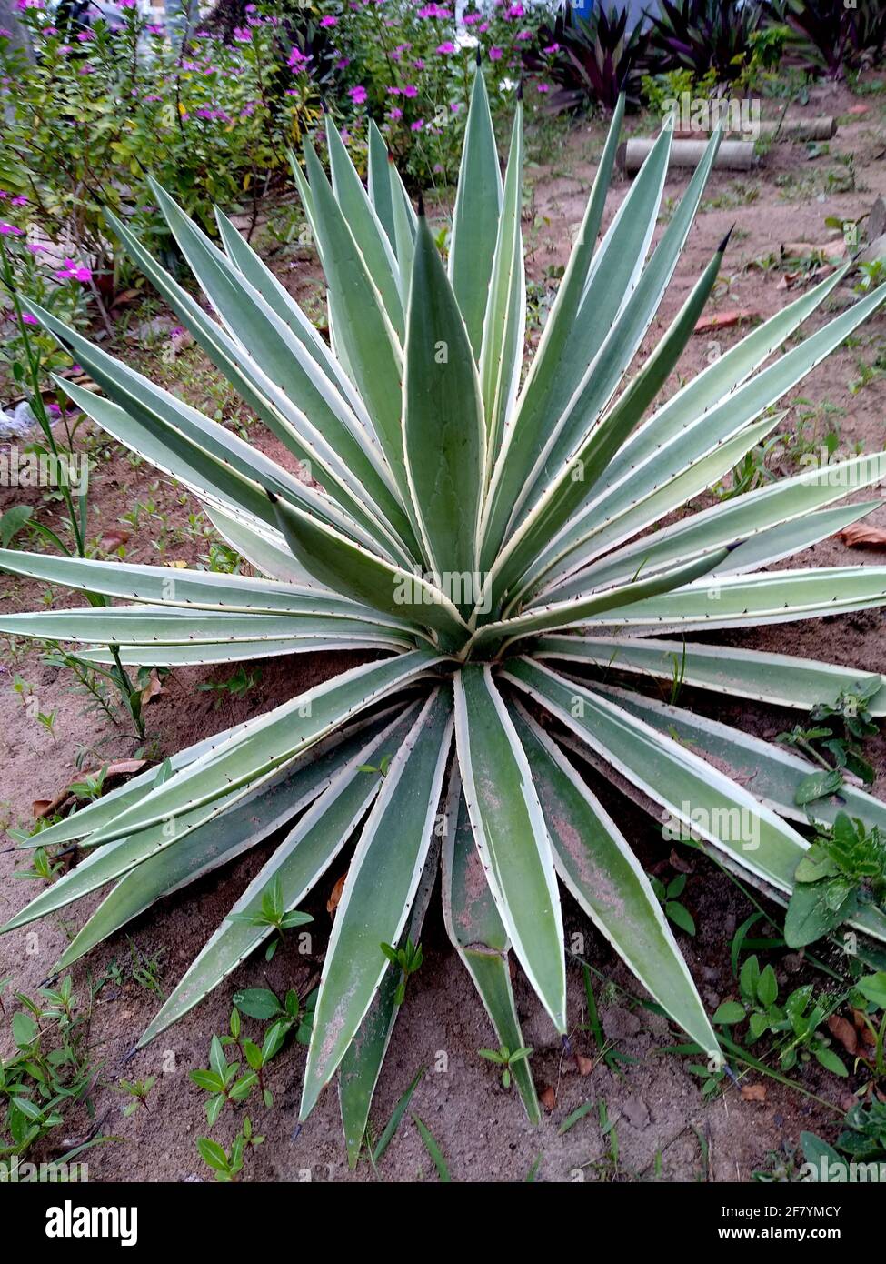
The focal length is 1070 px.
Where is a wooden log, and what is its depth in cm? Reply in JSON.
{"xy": [686, 155], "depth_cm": 219.3}
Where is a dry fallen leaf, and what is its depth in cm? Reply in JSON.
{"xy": [91, 772], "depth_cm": 114.3}
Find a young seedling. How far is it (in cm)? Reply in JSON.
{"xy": [836, 880], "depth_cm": 82.2}
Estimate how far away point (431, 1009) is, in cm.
91.8
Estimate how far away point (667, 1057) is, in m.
0.87
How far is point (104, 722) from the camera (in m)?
1.20
